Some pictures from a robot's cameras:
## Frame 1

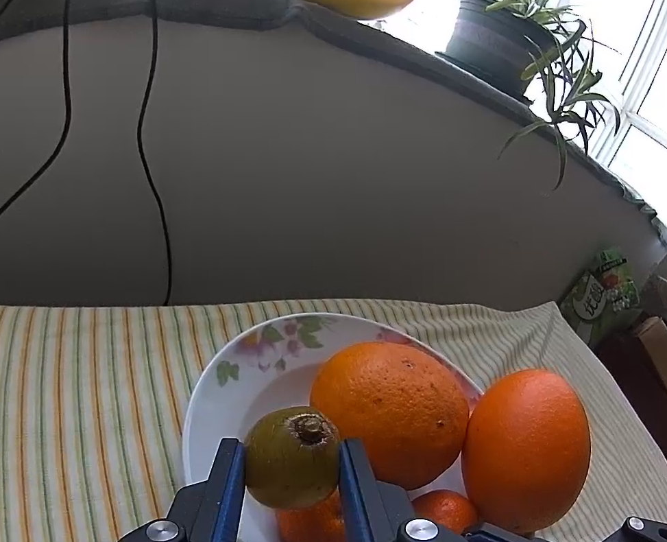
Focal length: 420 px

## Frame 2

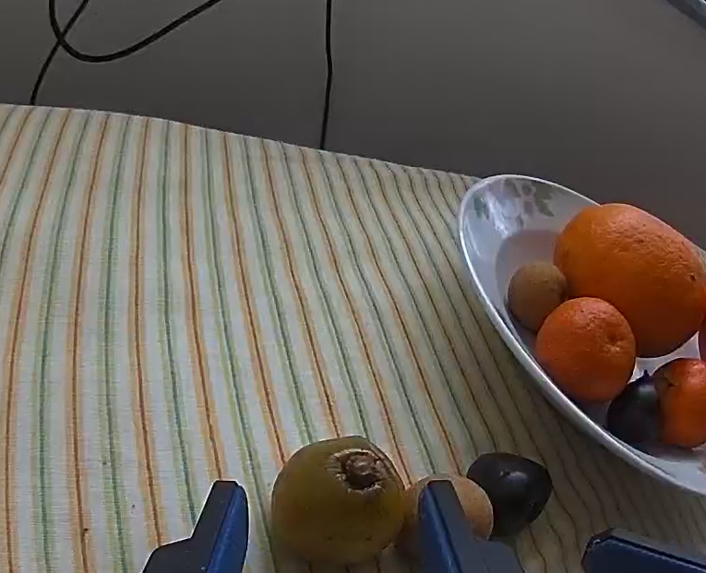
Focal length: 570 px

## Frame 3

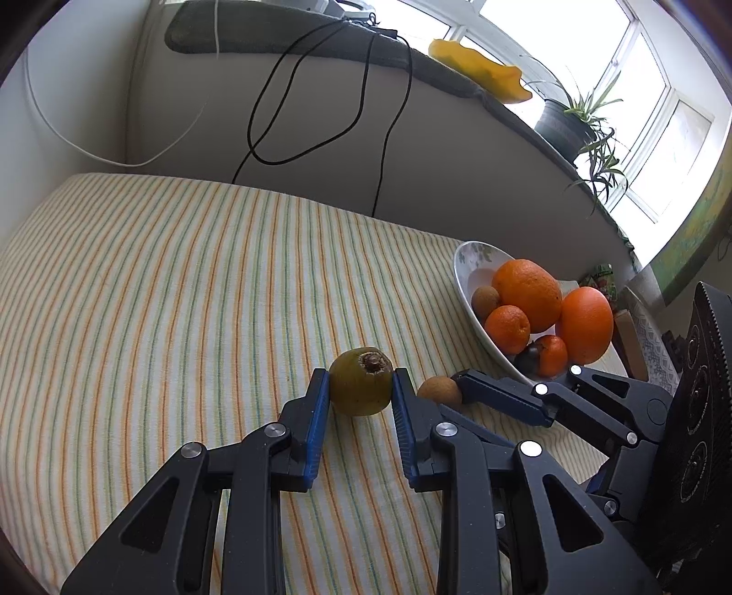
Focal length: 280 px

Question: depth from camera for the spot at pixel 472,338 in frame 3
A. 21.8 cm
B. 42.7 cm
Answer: A. 21.8 cm

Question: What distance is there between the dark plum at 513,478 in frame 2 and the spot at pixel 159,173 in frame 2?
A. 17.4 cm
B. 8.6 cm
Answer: A. 17.4 cm

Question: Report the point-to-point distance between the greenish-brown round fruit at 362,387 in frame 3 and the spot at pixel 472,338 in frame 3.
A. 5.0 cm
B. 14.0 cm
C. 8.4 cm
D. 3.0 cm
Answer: B. 14.0 cm

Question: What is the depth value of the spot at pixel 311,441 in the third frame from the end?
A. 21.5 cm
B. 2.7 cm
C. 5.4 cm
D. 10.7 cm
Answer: D. 10.7 cm

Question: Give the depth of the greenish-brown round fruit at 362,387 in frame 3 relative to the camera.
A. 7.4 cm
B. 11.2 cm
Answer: B. 11.2 cm

